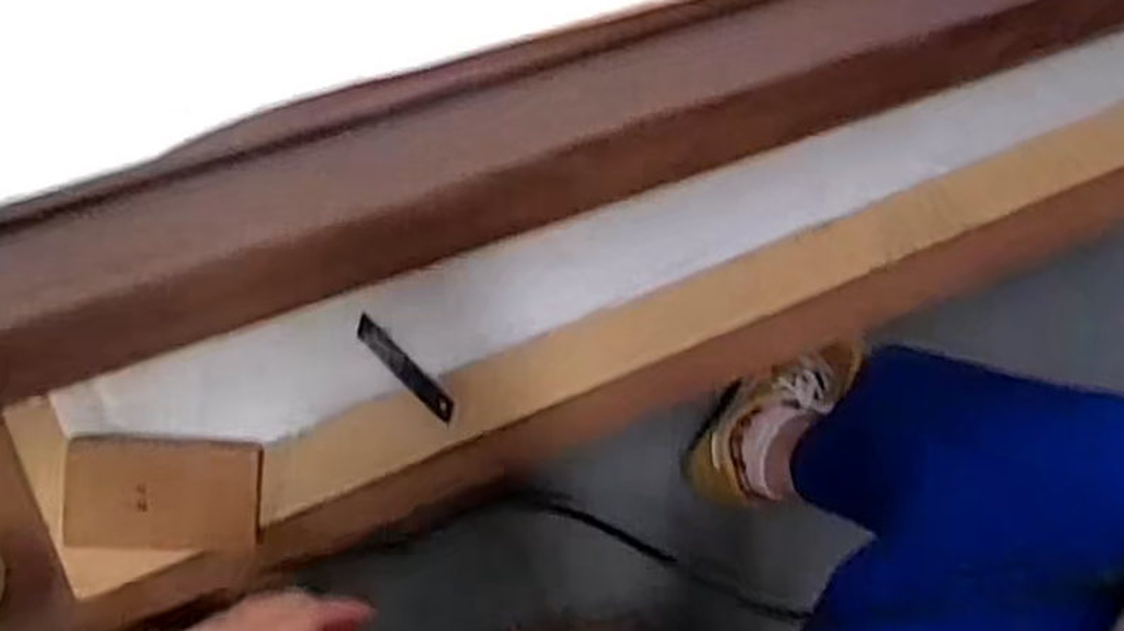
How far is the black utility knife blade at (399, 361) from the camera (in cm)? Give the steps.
Edge pixels: (358, 322), (452, 415)
Physical span ≈ 10.3 cm
Span in the image = √((452 - 358)² + (415 - 322)²) = 132 px
Focal length ≈ 920 px
Distance from the camera = focal length × physical span / span in the image = 920 × 10.3 / 132 = 71.8 cm
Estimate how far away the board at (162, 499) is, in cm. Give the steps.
Edge pixels: (63, 490), (259, 497)
Physical span ≈ 14.6 cm
Span in the image = √((259 - 63)² + (497 - 490)²) = 196 px
Distance from the camera = focal length × physical span / span in the image = 920 × 14.6 / 196 = 68.5 cm
